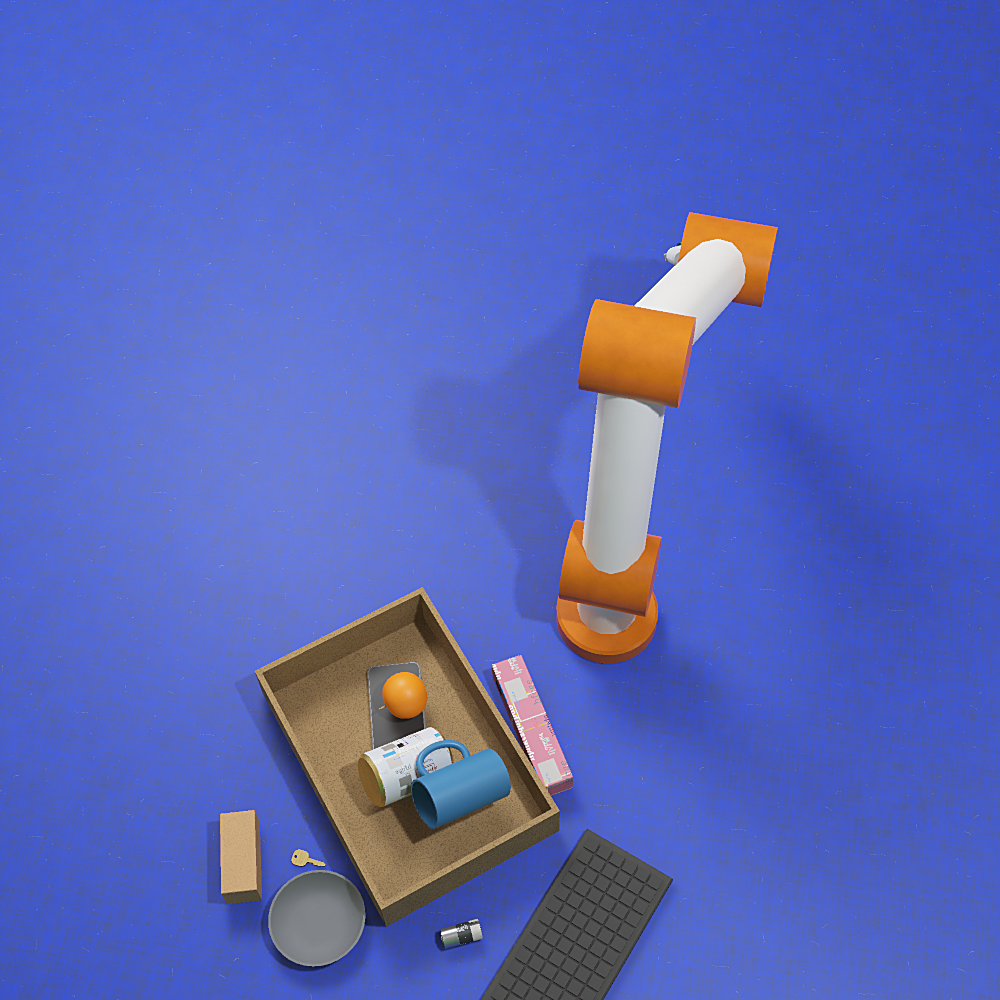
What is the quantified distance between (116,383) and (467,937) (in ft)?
3.474

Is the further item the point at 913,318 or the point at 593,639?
the point at 913,318

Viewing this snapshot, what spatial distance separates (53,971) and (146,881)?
158 millimetres

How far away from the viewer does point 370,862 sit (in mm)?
2084

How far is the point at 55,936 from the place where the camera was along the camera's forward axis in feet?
6.708

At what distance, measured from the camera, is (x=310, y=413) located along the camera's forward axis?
2467 millimetres

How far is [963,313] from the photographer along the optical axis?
2541 millimetres

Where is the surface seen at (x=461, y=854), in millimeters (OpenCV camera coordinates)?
(-51, 469, 2087)

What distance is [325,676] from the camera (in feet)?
7.305

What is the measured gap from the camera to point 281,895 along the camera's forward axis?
2045 millimetres

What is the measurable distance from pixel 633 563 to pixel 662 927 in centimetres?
47.1

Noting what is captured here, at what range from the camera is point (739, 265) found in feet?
6.753

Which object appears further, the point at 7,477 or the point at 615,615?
the point at 7,477

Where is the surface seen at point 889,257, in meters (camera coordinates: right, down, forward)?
(0.644, -0.401, 2.605)

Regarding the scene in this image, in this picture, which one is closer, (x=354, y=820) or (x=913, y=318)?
(x=354, y=820)

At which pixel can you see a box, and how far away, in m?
(532,724), 2.141 m

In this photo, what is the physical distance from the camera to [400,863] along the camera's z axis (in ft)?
6.831

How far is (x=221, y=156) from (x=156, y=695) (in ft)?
3.372

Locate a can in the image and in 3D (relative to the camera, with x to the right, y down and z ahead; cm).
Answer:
(398, 766), at (-13.2, 34.7, 205.5)
